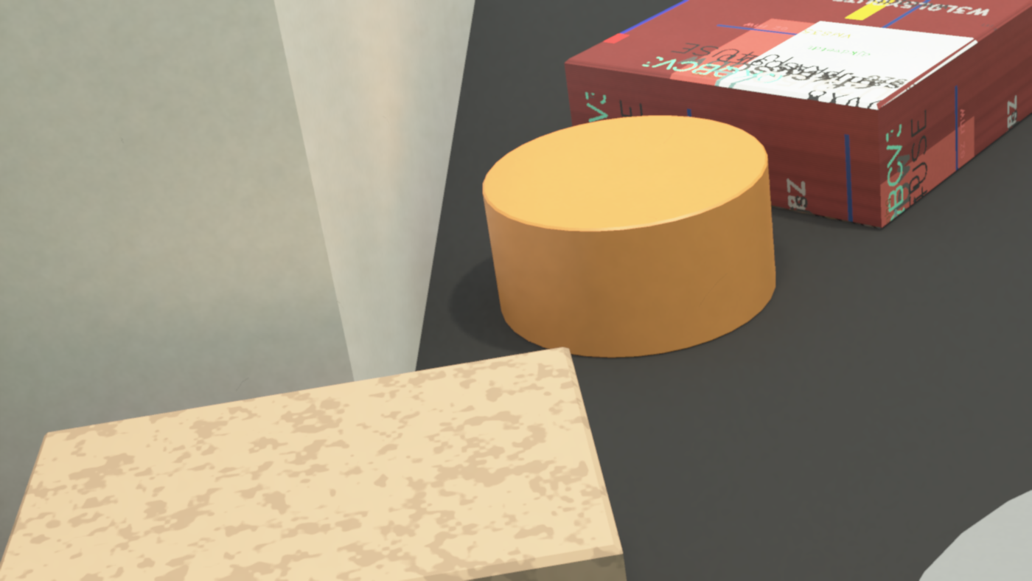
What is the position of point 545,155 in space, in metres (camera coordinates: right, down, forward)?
(0.006, -0.026, 0.301)

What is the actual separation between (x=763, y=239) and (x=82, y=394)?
0.12 m

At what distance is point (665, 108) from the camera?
334 mm

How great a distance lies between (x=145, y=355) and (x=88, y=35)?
0.05m

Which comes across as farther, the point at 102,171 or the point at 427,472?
the point at 102,171

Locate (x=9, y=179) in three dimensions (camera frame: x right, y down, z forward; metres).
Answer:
(-0.069, -0.015, 0.212)

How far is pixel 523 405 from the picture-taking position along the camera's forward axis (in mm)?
195

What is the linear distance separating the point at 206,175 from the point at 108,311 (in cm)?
2.6

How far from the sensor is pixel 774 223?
32.0 cm

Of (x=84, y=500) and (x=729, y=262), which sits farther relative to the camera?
(x=729, y=262)

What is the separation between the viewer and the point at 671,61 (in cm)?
33.7

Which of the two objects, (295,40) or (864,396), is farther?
(864,396)

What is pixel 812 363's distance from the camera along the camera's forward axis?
26.8 centimetres

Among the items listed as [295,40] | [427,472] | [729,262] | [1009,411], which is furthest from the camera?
[729,262]

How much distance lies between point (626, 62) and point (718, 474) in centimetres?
12.7

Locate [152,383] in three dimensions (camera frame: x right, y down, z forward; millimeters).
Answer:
(-53, 14, 226)

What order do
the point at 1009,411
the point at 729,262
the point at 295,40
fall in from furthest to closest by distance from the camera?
the point at 729,262, the point at 1009,411, the point at 295,40

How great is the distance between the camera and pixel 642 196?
0.908ft

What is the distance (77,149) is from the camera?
8.27 inches

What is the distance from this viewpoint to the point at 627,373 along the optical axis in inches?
10.76

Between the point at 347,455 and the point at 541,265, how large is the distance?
0.09 metres

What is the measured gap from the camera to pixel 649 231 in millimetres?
267

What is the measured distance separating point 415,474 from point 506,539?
0.02m
